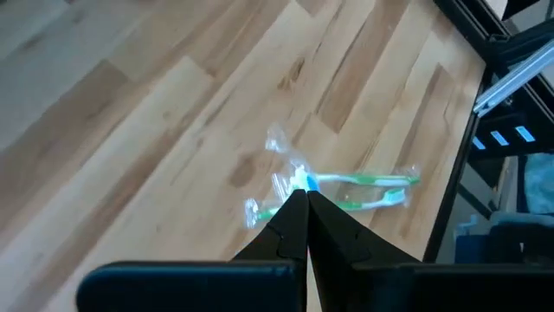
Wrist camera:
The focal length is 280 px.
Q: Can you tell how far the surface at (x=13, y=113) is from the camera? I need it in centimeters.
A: 20.3 cm
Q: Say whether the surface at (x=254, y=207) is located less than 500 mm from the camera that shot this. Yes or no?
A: yes
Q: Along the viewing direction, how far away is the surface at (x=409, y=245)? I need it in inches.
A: 13.6 in
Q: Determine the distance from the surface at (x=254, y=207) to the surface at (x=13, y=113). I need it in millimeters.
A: 200 mm
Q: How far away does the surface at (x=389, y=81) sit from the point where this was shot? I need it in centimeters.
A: 37.2 cm
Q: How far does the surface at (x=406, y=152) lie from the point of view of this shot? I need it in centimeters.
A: 36.7 cm
